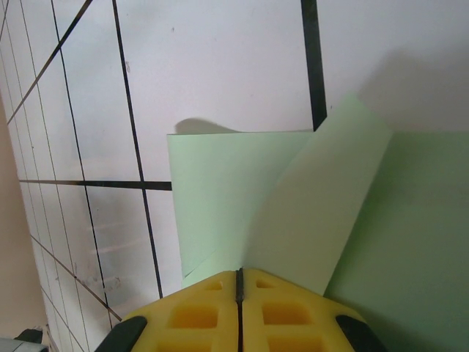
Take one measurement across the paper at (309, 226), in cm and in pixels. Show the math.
Real size ≈ 2.4 cm
Opposite edges: (269, 191), (340, 253)
Size in the image = √((340 - 269)² + (253 - 191)²) = 94 px
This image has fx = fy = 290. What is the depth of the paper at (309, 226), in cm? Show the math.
Distance from the camera = focal length · real size / size in the image = 290 · 2.4 / 94 = 7.4 cm
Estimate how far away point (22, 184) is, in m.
0.498
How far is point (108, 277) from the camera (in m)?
0.214
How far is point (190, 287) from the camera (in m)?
0.078
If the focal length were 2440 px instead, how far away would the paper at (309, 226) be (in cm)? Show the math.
Distance from the camera = focal length · real size / size in the image = 2440 · 2.4 / 94 = 62.3 cm
